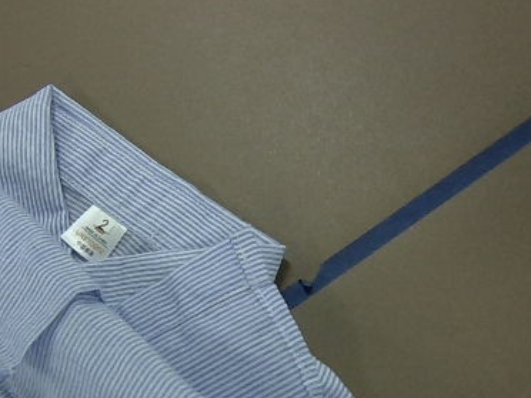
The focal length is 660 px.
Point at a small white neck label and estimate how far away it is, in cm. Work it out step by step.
Pixel: (94, 234)
Endpoints: (77, 253), (111, 216)
Span in the image = √((111 - 77)² + (253 - 216)²) = 50 px
Real span ≈ 2.4 cm
Distance = focal length · real span / span in the image = 660 · 2.4 / 50 = 31.7 cm
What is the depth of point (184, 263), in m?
0.304
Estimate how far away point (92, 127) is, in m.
0.344
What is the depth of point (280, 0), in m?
0.351
